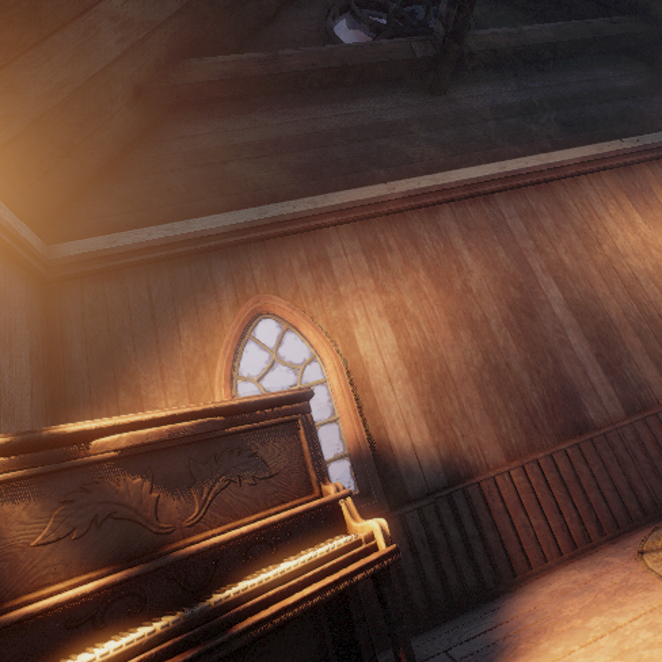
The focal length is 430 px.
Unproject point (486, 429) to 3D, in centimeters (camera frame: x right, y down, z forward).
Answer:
(149, 92, 409)

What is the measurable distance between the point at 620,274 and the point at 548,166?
1.62 meters

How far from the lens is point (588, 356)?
439 centimetres

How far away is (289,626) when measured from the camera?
97.0 inches

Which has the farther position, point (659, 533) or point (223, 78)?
point (223, 78)

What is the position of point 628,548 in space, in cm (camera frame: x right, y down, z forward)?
(239, 173, 341)

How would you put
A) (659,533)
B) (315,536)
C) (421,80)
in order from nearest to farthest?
(315,536)
(659,533)
(421,80)

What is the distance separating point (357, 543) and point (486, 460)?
80.2 inches

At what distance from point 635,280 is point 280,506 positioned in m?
4.66

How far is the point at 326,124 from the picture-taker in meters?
5.37

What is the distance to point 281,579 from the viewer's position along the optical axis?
2148 mm

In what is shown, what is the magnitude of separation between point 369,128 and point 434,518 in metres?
4.54

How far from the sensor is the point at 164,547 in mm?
2325

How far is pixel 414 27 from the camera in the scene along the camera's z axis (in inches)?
237

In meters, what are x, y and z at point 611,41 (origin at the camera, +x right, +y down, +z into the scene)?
(4.02, -4.17, 5.59)

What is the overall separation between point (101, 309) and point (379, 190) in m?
3.12

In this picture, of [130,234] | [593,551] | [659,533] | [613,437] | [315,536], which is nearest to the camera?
[315,536]

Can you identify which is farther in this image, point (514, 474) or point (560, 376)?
point (560, 376)

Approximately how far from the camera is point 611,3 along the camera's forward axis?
577cm

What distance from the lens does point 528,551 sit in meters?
3.71

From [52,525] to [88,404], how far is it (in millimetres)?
2088

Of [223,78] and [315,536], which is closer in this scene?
[315,536]

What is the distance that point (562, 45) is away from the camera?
5.46 metres
